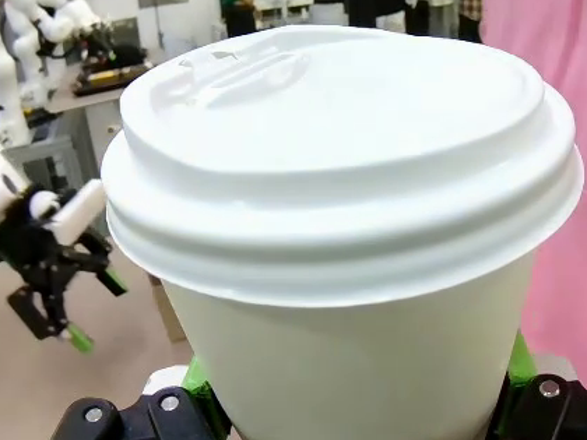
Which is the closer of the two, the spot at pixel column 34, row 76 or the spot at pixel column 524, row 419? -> The spot at pixel column 524, row 419.
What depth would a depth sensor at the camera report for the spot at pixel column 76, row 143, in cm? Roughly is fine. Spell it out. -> Two hundred seventeen centimetres.
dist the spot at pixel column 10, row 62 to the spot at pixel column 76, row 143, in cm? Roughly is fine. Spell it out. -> Forty-nine centimetres.
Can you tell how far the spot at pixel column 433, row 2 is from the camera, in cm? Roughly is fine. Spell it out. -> Four hundred forty-two centimetres.
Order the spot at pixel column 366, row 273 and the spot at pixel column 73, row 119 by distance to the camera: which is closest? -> The spot at pixel column 366, row 273.
